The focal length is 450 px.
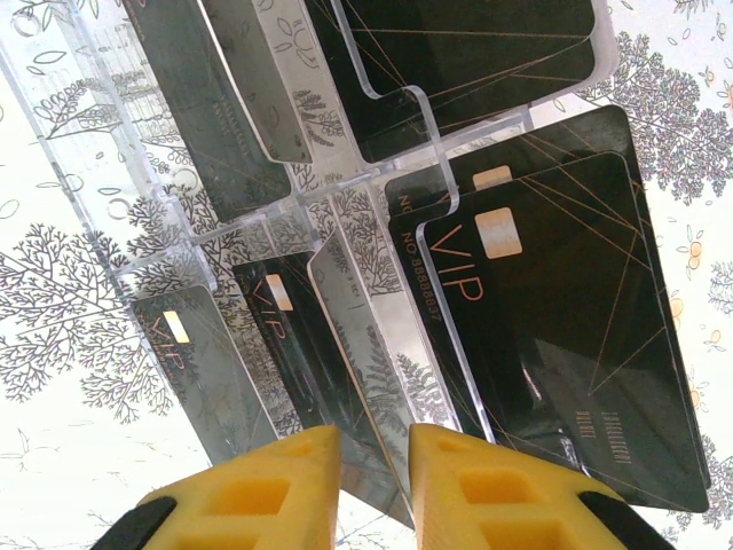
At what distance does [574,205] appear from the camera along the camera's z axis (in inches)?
3.56

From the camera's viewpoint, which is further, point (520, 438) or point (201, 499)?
point (520, 438)

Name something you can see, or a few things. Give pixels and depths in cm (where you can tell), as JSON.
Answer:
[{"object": "credit cards", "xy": [550, 344], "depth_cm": 10.3}, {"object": "clear tray", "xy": [435, 172]}]

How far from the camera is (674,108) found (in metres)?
0.248

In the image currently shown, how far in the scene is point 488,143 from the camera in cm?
9.4

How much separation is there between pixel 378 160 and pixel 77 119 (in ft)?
0.358

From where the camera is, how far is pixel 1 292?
142mm

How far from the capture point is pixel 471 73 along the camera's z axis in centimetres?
9.0

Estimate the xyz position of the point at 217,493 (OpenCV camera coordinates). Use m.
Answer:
(-0.023, 0.032, 0.065)

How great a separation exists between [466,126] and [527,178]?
0.017 metres

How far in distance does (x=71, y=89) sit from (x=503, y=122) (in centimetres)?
13.9

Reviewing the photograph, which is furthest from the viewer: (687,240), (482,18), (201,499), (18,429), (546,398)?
(687,240)

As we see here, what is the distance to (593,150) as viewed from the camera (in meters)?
0.086

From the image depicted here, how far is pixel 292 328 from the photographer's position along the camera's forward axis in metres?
0.122

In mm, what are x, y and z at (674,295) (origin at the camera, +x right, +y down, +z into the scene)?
(177, 12, 257)

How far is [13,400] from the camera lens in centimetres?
14.5

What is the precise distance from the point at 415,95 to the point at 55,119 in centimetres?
12.2

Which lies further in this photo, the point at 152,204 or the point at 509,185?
the point at 152,204
